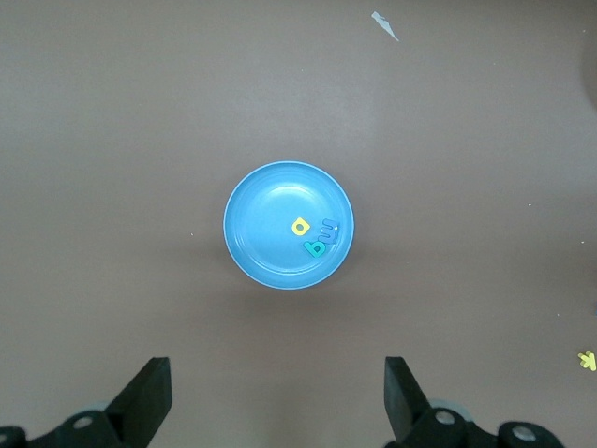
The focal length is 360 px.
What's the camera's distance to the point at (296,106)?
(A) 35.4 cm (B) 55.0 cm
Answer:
B
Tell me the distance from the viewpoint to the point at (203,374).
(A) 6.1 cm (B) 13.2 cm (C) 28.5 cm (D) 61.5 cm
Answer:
D
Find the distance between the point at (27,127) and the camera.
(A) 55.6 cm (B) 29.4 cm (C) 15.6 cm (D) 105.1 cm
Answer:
A
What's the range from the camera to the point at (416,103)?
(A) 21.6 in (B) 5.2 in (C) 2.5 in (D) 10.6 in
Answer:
A
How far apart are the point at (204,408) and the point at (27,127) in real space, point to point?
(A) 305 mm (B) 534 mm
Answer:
B
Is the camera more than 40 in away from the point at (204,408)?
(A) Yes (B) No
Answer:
B
